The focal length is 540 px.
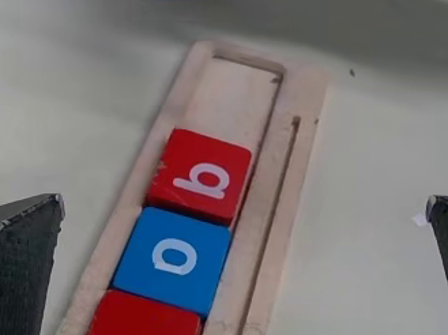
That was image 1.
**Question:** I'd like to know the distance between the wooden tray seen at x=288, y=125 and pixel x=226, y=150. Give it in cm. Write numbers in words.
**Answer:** Three centimetres.

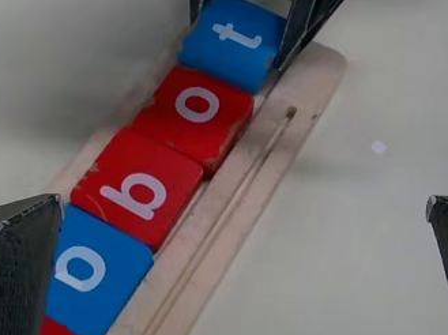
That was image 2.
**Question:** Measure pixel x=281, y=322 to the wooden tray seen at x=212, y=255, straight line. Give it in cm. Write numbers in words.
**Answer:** Three centimetres.

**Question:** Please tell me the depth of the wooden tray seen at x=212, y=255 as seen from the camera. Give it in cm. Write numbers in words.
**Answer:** Sixteen centimetres.

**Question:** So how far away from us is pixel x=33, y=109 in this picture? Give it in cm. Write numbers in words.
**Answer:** Nineteen centimetres.

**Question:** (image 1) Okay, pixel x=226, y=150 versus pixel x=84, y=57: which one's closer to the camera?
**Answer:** Pixel x=226, y=150.

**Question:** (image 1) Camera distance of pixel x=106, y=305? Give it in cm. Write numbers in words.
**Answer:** Sixteen centimetres.

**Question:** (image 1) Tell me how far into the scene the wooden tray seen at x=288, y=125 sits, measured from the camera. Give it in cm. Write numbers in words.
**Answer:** Twenty-one centimetres.

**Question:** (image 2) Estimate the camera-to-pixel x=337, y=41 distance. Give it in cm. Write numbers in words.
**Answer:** Twenty-one centimetres.

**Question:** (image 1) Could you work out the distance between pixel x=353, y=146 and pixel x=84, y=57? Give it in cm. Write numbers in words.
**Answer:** Twelve centimetres.

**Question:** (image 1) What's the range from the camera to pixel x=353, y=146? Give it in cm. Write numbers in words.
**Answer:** Twenty-one centimetres.

